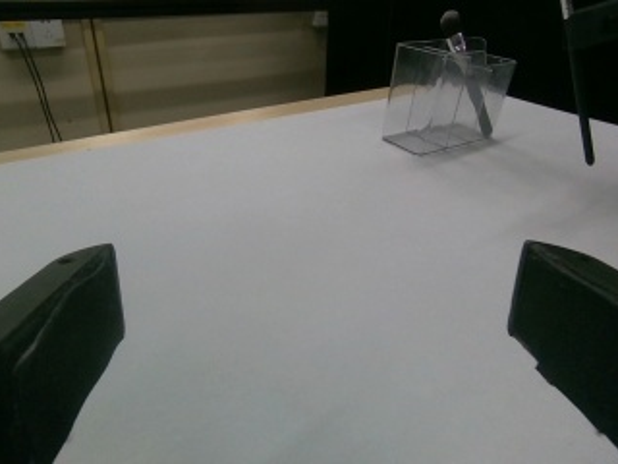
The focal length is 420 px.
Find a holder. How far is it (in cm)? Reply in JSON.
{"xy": [429, 107], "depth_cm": 40.6}
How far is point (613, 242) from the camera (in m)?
0.309
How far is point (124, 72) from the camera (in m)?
1.420
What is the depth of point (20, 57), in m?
1.215
